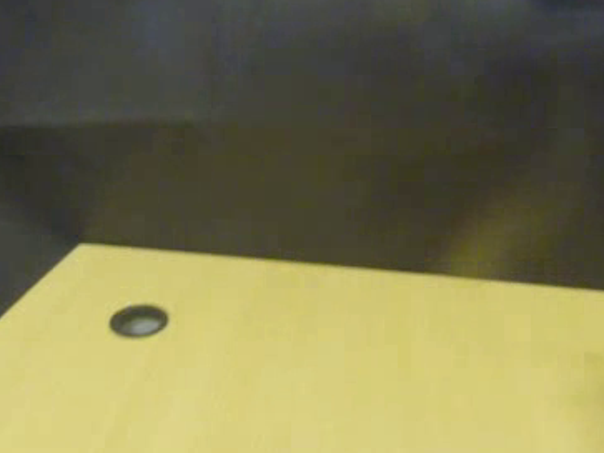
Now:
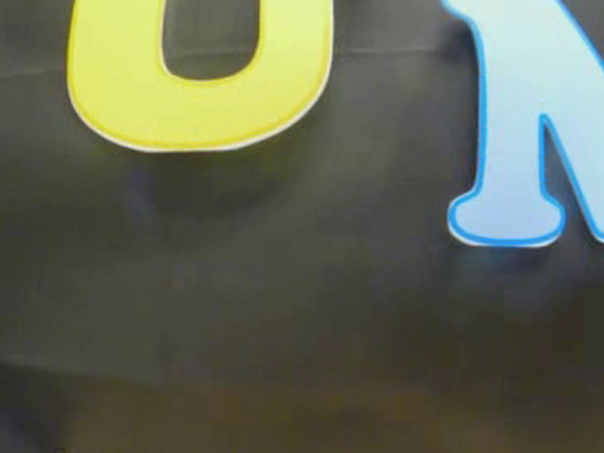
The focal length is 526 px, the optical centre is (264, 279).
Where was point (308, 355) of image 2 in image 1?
[378, 94]
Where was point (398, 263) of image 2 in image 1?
out of view
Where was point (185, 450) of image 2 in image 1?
[227, 221]
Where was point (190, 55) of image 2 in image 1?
out of view
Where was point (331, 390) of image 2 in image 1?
[404, 138]
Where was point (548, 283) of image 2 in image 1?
out of view
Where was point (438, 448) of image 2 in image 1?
[520, 221]
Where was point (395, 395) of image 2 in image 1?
[475, 148]
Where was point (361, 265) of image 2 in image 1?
out of view
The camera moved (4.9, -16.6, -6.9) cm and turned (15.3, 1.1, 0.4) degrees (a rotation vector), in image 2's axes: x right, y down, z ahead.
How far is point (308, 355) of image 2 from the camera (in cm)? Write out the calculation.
In image 1: (378, 94)
Lens distortion: too large to triangulate
Estimated depth ≈ 57.6 cm
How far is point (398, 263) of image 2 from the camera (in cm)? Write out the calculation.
In image 1: out of view, so can't triangulate
Estimated depth ≈ 53.6 cm
